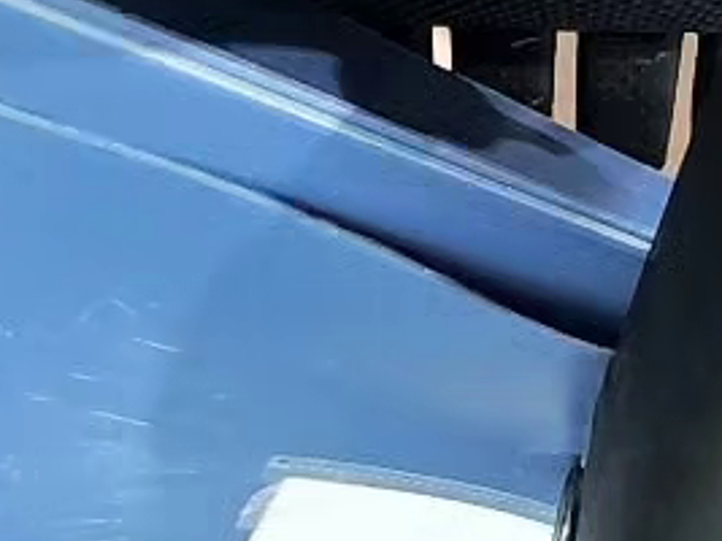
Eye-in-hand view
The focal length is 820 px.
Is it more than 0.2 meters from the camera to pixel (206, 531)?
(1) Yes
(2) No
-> 2
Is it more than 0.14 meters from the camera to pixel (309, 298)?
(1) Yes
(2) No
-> 2
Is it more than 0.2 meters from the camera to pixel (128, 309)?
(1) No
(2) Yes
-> 1
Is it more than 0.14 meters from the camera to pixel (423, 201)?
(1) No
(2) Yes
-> 1
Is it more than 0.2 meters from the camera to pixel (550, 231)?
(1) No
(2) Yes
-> 1
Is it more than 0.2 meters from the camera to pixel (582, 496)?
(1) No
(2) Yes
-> 1
